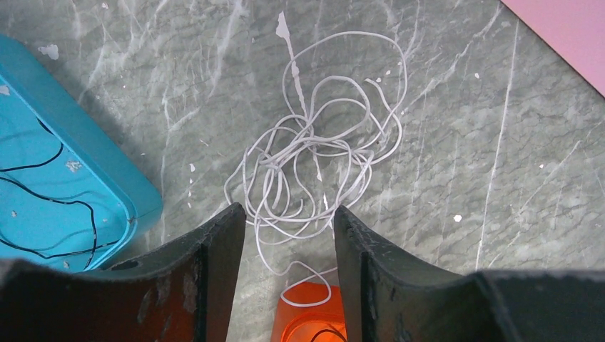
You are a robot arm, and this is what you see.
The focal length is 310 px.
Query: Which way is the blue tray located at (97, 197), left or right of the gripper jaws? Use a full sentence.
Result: Measured against the claw, the blue tray located at (97, 197) lies left.
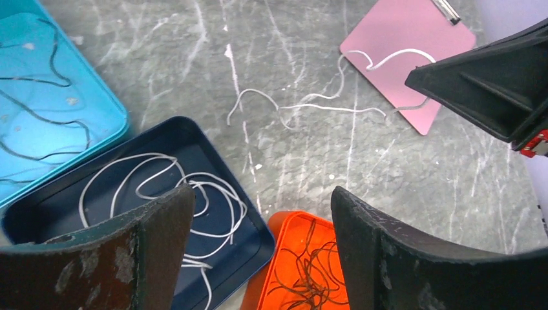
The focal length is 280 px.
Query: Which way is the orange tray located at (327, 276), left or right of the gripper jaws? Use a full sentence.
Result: Measured against the claw, the orange tray located at (327, 276) lies right.
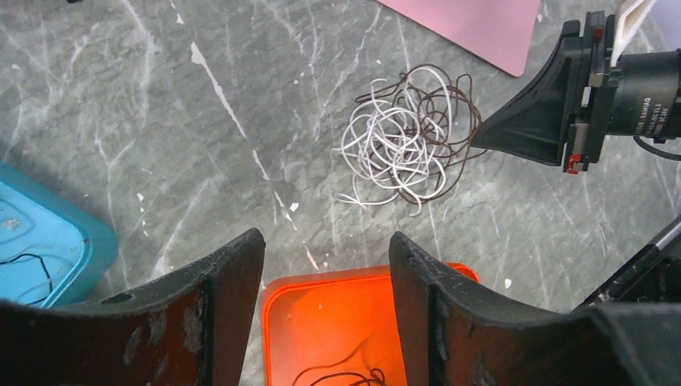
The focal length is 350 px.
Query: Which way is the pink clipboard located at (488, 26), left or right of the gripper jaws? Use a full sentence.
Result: Measured against the claw, the pink clipboard located at (488, 26) lies right.
